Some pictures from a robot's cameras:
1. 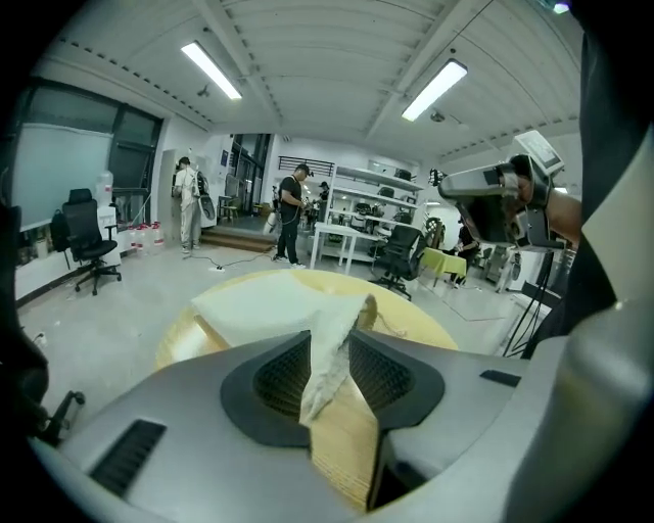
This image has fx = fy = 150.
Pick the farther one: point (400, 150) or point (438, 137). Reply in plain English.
Of point (400, 150) and point (438, 137), the camera is farther from point (400, 150).

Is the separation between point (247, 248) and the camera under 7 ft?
no

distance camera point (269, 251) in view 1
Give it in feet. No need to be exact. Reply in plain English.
Judging by eye, point (269, 251) in view 1 is 10 ft from the camera.

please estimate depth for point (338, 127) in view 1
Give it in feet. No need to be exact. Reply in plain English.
Looking through the camera, point (338, 127) in view 1 is about 10 ft away.

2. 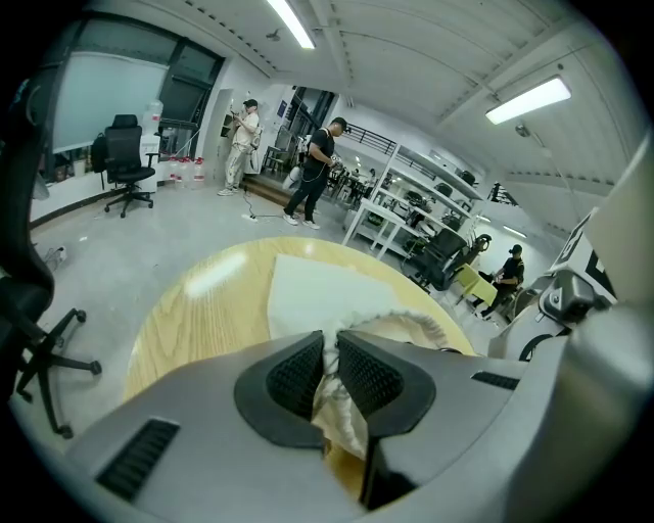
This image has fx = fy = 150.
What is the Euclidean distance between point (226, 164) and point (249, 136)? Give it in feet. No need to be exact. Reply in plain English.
The direct distance between point (226, 164) and point (249, 136) works out to 2 ft.

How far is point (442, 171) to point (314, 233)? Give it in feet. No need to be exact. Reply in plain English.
The direct distance between point (442, 171) and point (314, 233) works out to 8 ft.

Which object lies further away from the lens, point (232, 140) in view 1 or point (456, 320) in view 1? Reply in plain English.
Looking at point (232, 140) in view 1 and point (456, 320) in view 1, the one further back is point (232, 140) in view 1.

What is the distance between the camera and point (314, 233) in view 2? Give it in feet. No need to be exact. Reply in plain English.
The camera sees point (314, 233) in view 2 at a depth of 8 ft.

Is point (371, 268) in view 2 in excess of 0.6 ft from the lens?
yes

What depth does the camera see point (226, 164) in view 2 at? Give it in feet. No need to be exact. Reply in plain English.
The depth of point (226, 164) in view 2 is 8 ft.

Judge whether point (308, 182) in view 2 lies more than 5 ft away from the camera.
yes

